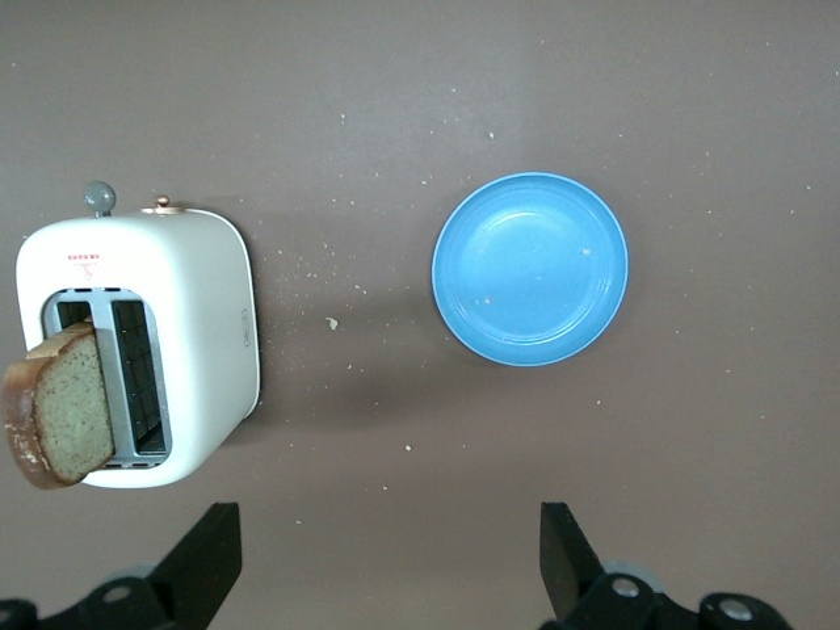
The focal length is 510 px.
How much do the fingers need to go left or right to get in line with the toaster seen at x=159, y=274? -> Left 18.8 centimeters
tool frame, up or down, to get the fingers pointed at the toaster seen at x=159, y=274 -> Up
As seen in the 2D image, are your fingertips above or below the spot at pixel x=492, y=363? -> Below
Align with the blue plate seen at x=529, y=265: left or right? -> Right
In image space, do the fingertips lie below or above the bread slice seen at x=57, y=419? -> Below
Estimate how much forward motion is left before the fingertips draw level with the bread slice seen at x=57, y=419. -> About 18.2 centimeters
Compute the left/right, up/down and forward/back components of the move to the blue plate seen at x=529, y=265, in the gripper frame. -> Right 11.9 centimeters, up 8.6 centimeters, forward 37.7 centimeters
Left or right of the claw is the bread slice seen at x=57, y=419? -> Left
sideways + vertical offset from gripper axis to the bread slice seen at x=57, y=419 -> Left 24.4 centimeters, down 2.2 centimeters
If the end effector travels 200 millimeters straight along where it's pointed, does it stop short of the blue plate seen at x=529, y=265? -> Yes
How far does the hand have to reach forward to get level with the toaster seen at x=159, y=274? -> About 22.1 centimeters
